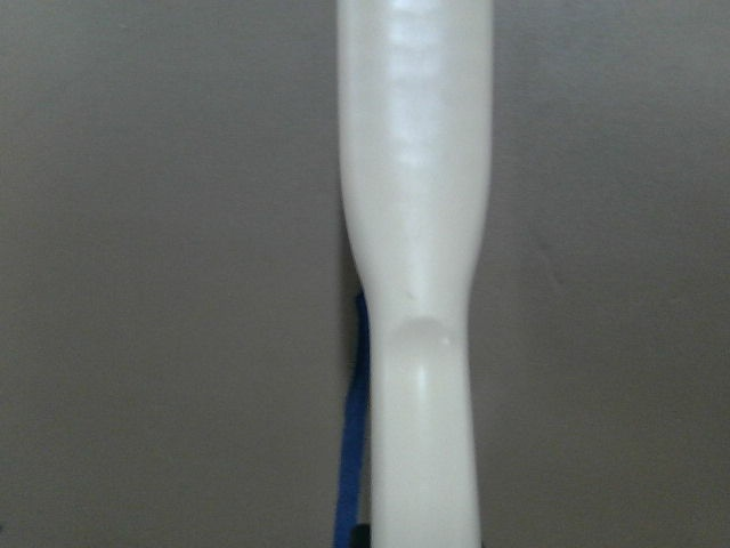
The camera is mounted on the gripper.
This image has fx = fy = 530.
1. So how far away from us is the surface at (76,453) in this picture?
266 mm
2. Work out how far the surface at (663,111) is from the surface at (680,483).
150 mm
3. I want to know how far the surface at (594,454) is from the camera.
218 mm
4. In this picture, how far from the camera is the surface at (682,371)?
211 mm
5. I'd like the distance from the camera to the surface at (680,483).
212 mm
